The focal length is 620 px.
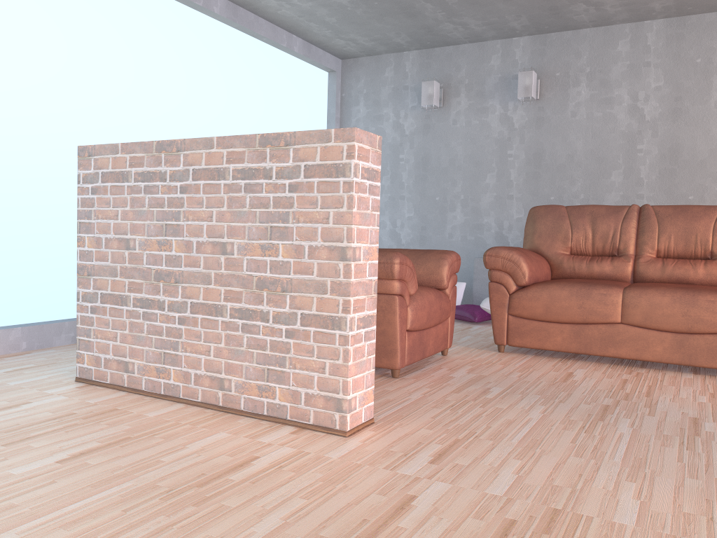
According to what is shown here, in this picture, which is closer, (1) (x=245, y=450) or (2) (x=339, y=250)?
(1) (x=245, y=450)

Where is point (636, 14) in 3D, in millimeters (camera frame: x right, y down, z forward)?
(2153, -1969, 4804)

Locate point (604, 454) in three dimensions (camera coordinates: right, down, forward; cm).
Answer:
(81, 61, 204)

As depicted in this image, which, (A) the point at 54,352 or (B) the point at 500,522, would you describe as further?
(A) the point at 54,352

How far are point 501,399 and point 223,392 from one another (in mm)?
1191

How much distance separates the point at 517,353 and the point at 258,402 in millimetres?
2029

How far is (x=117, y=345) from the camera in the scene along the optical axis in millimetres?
2673

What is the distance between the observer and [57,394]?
258 centimetres

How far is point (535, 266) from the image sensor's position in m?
3.93

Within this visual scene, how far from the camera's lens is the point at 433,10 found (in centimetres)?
484

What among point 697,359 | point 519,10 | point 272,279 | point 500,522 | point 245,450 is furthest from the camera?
point 519,10

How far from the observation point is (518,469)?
1.88 meters

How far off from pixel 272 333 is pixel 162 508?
832 millimetres

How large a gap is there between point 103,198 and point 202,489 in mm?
1518

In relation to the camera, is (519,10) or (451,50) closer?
(519,10)

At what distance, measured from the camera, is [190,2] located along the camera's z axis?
4451mm

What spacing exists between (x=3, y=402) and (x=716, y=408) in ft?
9.63

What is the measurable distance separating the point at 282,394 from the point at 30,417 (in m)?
0.92

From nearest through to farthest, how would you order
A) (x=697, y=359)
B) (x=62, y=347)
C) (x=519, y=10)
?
1. (x=697, y=359)
2. (x=62, y=347)
3. (x=519, y=10)

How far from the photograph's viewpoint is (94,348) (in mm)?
2747

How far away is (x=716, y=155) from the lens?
4739 mm

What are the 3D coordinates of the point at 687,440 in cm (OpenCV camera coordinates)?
(117, 61, 220)

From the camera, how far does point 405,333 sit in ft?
10.0
